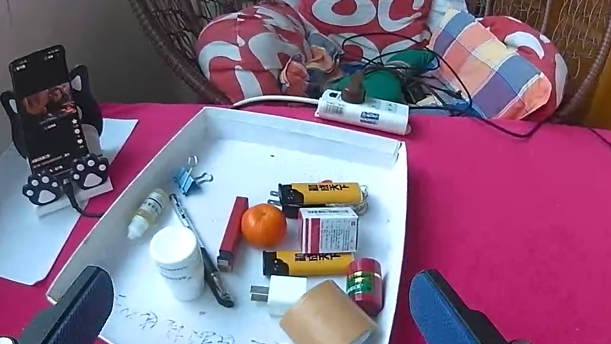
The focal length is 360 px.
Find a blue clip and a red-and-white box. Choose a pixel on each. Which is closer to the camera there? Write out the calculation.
Blue clip: at (186, 177), depth ~ 38.8 cm
Red-and-white box: at (328, 232), depth ~ 29.7 cm
Comparison: 29.7 < 38.8
Answer: red-and-white box
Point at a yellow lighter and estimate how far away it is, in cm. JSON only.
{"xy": [309, 262], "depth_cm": 29.8}
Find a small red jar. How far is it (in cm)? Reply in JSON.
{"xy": [364, 284], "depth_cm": 26.0}
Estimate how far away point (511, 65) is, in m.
0.498
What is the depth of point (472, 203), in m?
0.358
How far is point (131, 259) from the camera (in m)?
0.315
